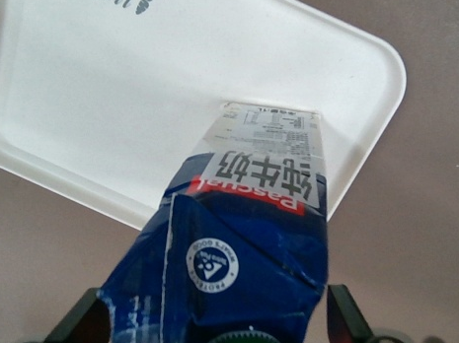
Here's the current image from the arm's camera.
Side offset from my fingertips to the white tray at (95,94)?
Answer:
left: 105 millimetres
Moving forward 310 millimetres along where it's aimed, does the hand stay short of the white tray? Return a boolean.
Answer:
false
